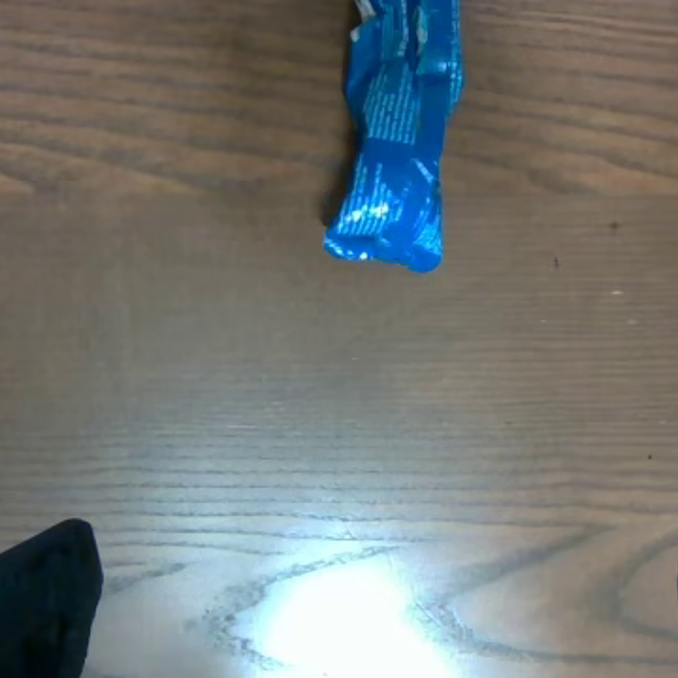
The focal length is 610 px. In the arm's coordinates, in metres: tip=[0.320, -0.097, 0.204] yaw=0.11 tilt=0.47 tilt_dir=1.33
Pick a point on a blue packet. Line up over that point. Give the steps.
Blue packet: pixel (405, 55)
Spot straight below the gripper: (312, 400)
Offset right in the picture ≈ 0.040 m
Offset up in the picture ≈ 0.162 m
Picture right, in the arm's axes = (cos(yaw), sin(yaw)) = (cos(0.11), sin(0.11)) = (0.994, 0.110)
Picture up, in the arm's axes = (-sin(yaw), cos(yaw)) = (-0.110, 0.994)
Move = offset right · picture right + offset up · picture up = 0.040 · (0.994, 0.110) + 0.162 · (-0.110, 0.994) = (0.022, 0.165) m
Goal = tip + move = (0.320, -0.097) + (0.022, 0.165) = (0.342, 0.068) m
Distance to move = √(0.022² + 0.165²) = 0.166 m
Lined up to begin with (within 0.02 m)? 0.166 ≥ 0.02, so no
